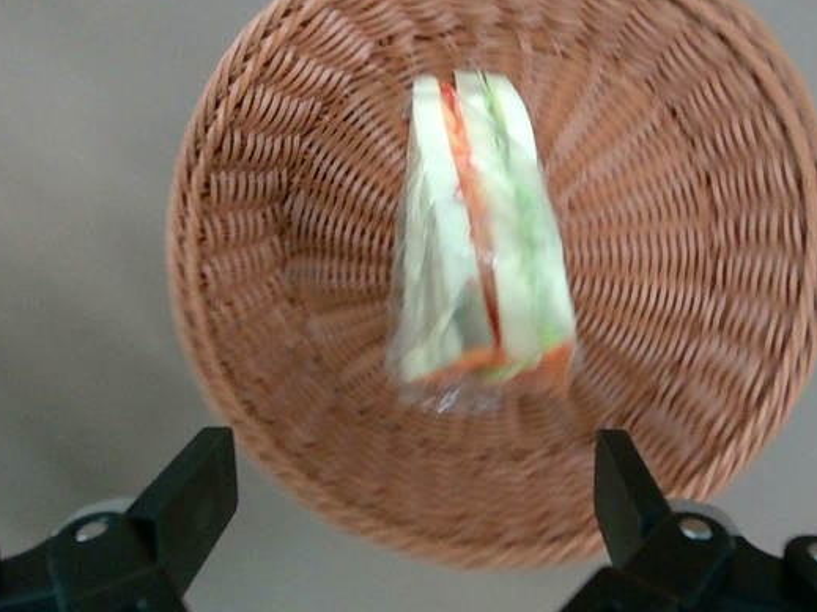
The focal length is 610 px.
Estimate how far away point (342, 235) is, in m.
0.307
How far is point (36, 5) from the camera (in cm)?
31.0
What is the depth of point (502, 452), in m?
0.321
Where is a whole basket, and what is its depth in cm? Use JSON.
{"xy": [690, 175], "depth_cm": 29.7}
